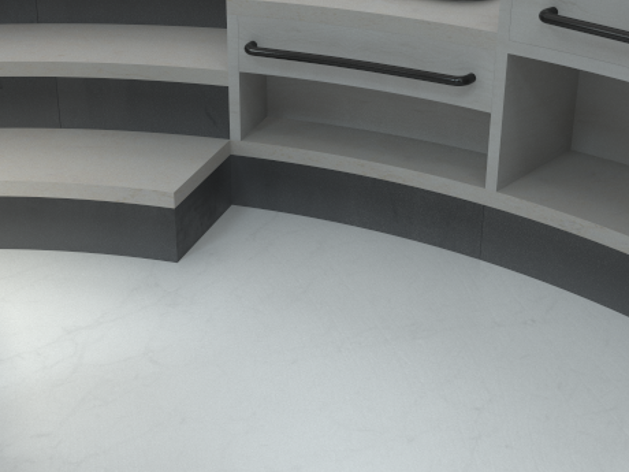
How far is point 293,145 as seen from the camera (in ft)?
9.62

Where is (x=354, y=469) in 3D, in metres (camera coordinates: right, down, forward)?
(0.07, 0.39, 2.04)

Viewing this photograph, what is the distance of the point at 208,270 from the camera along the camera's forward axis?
2.71 metres

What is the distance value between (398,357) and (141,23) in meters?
1.36

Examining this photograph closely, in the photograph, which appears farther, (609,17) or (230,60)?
(230,60)

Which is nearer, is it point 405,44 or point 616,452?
point 616,452

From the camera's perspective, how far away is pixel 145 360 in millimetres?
2353

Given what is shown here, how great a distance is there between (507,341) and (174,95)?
1054mm

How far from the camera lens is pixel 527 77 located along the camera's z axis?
8.67 ft

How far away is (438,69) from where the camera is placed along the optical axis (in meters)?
2.66

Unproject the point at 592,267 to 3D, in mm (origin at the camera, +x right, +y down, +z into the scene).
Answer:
(577, 67, 2564)

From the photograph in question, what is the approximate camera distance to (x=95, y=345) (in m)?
2.40

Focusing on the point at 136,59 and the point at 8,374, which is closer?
the point at 8,374

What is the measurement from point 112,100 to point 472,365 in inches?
46.8

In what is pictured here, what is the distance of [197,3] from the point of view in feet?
10.6

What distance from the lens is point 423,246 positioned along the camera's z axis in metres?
2.83

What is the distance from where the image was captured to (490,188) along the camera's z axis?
2.68 m

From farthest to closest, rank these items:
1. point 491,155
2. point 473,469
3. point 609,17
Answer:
1. point 491,155
2. point 609,17
3. point 473,469

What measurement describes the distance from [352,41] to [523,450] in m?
1.07

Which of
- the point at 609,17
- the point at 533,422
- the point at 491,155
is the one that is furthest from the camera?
the point at 491,155

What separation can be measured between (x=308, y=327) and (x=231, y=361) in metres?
0.20

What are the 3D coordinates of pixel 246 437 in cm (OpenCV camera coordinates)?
(-12, 35, 212)

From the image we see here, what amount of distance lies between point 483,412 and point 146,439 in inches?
23.9
